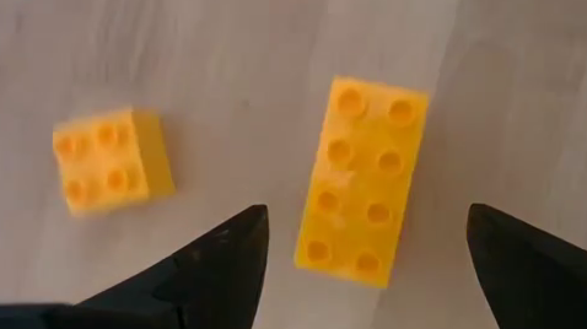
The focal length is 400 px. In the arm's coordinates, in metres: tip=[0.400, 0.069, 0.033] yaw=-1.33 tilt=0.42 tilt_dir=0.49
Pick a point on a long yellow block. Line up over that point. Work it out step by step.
Long yellow block: pixel (365, 181)
Going straight down, the gripper lands at: (369, 218)
Gap right in the image: about -0.002 m
Gap up in the image: about 0.014 m
Image right, in the arm's axes = (cos(yaw), sin(yaw)) = (cos(-1.33), sin(-1.33)) = (0.238, -0.971)
Image up, in the arm's axes = (-sin(yaw), cos(yaw)) = (0.971, 0.238)
Move = gap right * image right + gap up * image up = -0.002 * (0.238, -0.971) + 0.014 * (0.971, 0.238) = (0.013, 0.005) m
New position = tip + move = (0.400, 0.069) + (0.013, 0.005) = (0.413, 0.074) m
Distance to move = sqrt(0.013^2 + 0.005^2) = 0.014 m
Lined up before moving (within 0.02 m)? 0.014 < 0.02, so yes
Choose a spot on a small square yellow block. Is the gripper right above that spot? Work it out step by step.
Small square yellow block: pixel (111, 161)
Going straight down, the gripper lands at: (369, 218)
Gap right in the image: about -0.100 m
Gap up in the image: about 0.021 m
Image right, in the arm's axes = (cos(yaw), sin(yaw)) = (cos(-1.33), sin(-1.33)) = (0.238, -0.971)
Image up, in the arm's axes = (-sin(yaw), cos(yaw)) = (0.971, 0.238)
Move = gap right * image right + gap up * image up = -0.100 * (0.238, -0.971) + 0.021 * (0.971, 0.238) = (-0.003, 0.102) m
New position = tip + move = (0.400, 0.069) + (-0.003, 0.102) = (0.397, 0.171) m
Distance to move = sqrt((-0.003)^2 + 0.102^2) = 0.102 m
Lined up (within 0.02 m)? 0.102 >= 0.02, so no
